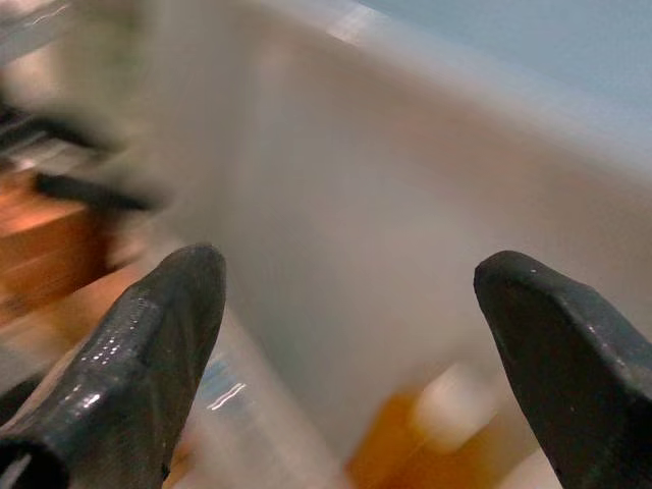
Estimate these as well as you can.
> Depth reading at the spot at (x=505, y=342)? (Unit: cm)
8.9 cm.
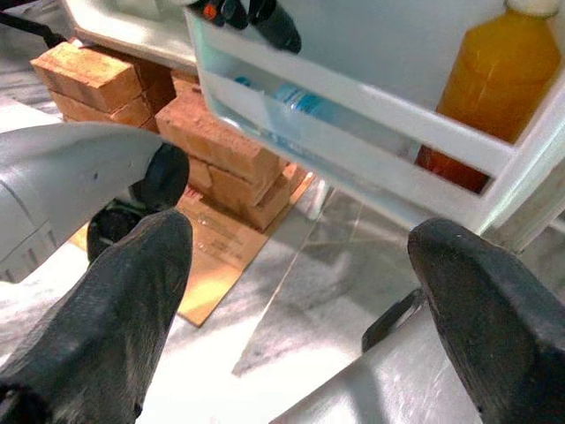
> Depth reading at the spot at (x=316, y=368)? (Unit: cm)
59.6 cm.
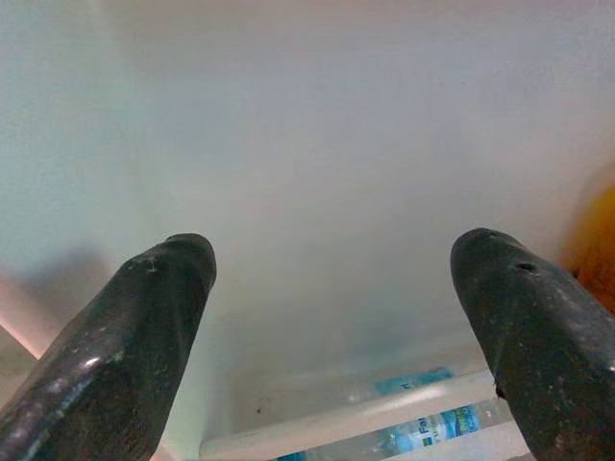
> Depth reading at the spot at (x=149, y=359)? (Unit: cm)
6.4 cm.
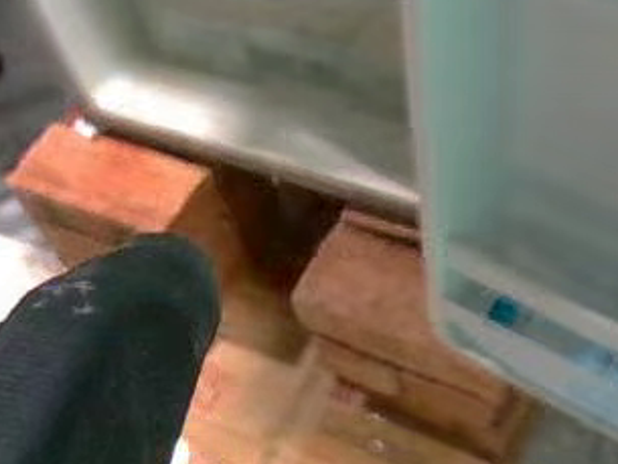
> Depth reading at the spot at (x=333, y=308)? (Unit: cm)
78.3 cm.
